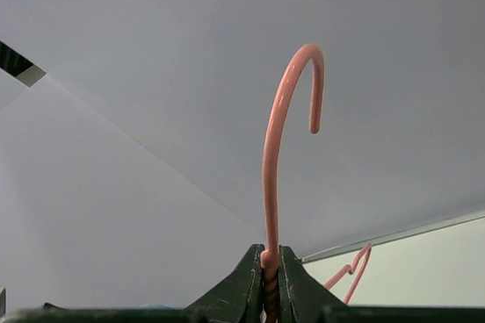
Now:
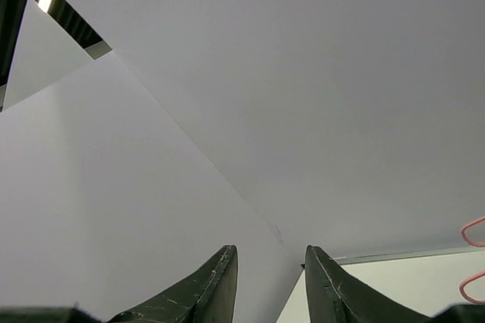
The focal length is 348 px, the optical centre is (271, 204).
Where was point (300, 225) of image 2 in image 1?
[288, 221]
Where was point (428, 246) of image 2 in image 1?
[424, 220]
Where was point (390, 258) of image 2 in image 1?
[387, 239]
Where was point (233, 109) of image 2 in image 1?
[193, 116]
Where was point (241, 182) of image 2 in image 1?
[217, 189]
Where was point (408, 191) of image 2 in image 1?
[395, 169]
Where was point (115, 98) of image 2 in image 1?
[61, 127]
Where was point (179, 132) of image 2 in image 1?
[141, 150]
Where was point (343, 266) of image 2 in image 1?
[341, 255]
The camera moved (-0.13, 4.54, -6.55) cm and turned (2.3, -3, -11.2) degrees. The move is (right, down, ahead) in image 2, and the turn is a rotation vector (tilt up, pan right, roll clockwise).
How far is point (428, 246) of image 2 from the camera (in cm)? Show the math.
In image 1: (424, 220)
Lens distortion: small
Corrected for the turn = (424, 220) rotated by (-2.3, 3, 11.2) degrees = (439, 267)
Parallax in y = 267 - 246 = 21 px
Pixels from centre = 267 - 204 = 63 px
Depth = (focal length × move down - pixels from centre × move ahead) / parallax = (348 × 4.54 - 63 × (-6.55)) / 21 = (1579.92 - (-412.65)) / 21 = 1992.57 / 21 = 94.9 cm
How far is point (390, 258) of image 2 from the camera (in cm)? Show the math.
In image 1: (387, 239)
Lens distortion: small
Corrected for the turn = (387, 239) rotated by (-2.3, 3, 11.2) degrees = (398, 278)
Parallax in y = 278 - 258 = 20 px
Pixels from centre = 278 - 204 = 74 px
Depth = (focal length × move down - pixels from centre × move ahead) / parallax = (348 × 4.54 - 74 × (-6.55)) / 20 = (1579.92 - (-484.7)) / 20 = 2064.62 / 20 = 103.2 cm
